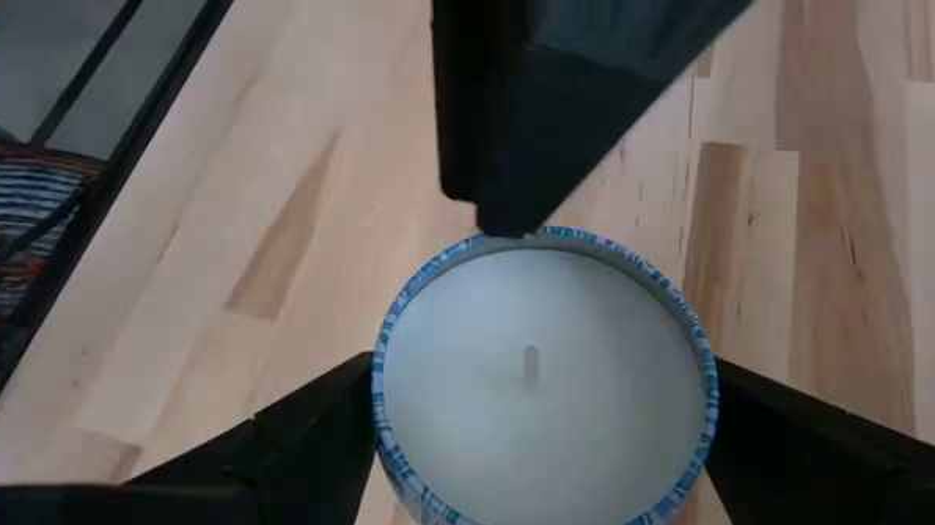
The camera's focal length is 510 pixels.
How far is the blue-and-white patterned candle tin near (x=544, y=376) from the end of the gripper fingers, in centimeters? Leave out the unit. 1.0
